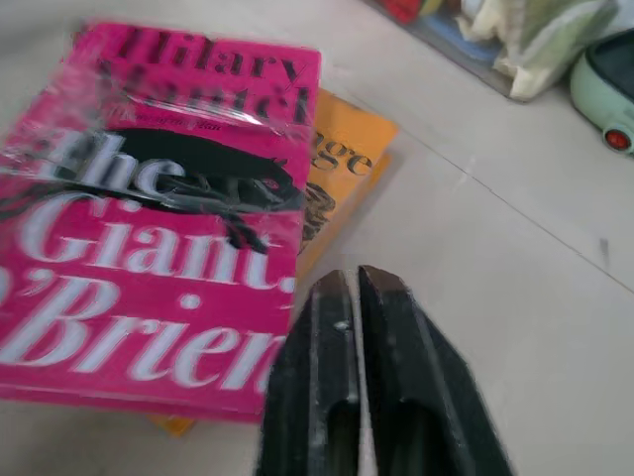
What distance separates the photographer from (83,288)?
150mm

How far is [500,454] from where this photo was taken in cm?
5.6

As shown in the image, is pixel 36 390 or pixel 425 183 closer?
pixel 36 390

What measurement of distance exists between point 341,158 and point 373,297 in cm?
18.5

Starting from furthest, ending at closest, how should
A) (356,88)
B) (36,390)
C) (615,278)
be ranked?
(356,88) → (615,278) → (36,390)

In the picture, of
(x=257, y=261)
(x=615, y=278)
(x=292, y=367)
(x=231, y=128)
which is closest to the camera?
(x=292, y=367)

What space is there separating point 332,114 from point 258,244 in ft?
0.467

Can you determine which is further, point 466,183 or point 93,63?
point 466,183

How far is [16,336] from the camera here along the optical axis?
0.136 metres

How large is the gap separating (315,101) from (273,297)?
0.435 feet

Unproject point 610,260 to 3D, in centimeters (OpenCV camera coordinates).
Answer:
(22.1, 1.6, 28.1)

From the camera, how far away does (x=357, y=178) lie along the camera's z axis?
0.245 metres

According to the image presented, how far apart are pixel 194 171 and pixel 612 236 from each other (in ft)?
1.018

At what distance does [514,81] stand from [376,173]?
0.584ft

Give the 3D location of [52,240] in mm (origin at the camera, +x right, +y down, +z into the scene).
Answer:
(-108, 1, 161)

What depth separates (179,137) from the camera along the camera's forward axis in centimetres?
20.1

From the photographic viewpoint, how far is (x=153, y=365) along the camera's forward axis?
0.448 feet

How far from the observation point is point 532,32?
0.327m

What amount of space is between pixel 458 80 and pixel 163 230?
334mm

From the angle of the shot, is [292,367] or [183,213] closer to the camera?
[292,367]

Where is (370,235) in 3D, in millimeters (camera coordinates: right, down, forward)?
(39, -2, 255)

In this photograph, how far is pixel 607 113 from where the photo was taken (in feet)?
1.089

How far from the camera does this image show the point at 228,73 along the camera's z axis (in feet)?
0.778
